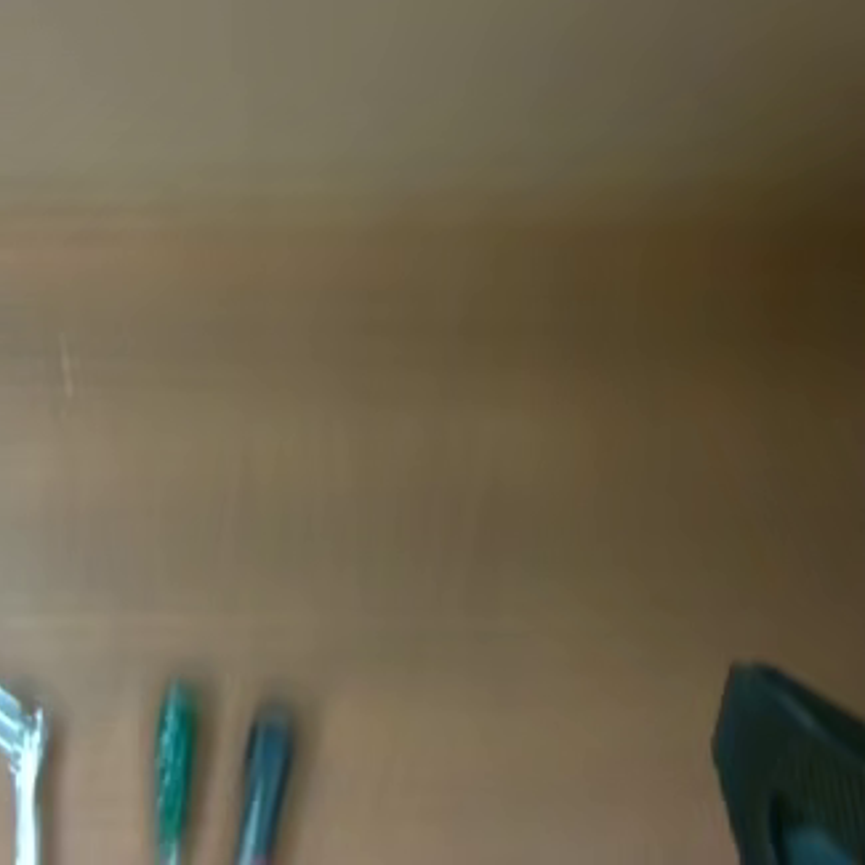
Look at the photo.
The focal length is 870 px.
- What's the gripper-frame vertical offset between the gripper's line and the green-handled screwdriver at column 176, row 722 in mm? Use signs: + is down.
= +240
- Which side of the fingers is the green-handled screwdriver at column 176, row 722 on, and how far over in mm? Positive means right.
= -79
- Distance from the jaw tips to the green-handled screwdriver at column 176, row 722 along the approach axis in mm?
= 228
